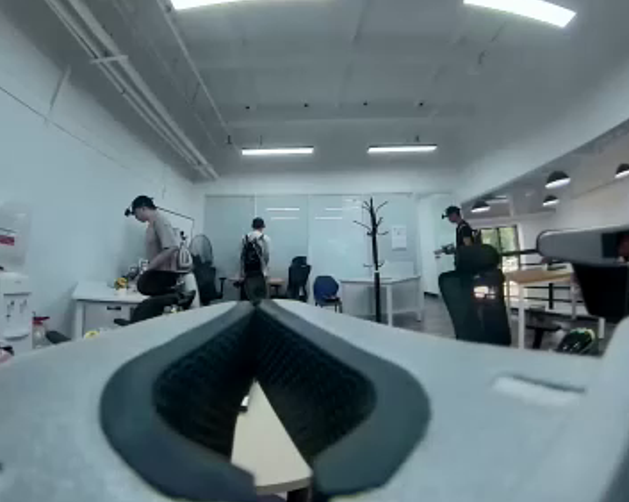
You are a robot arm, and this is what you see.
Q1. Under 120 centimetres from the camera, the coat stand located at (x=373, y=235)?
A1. no

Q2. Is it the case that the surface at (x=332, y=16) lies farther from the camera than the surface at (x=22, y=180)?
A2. yes

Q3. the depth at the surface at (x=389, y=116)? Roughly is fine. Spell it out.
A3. four hundred fifty-eight centimetres

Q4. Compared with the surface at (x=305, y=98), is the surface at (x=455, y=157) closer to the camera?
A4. no

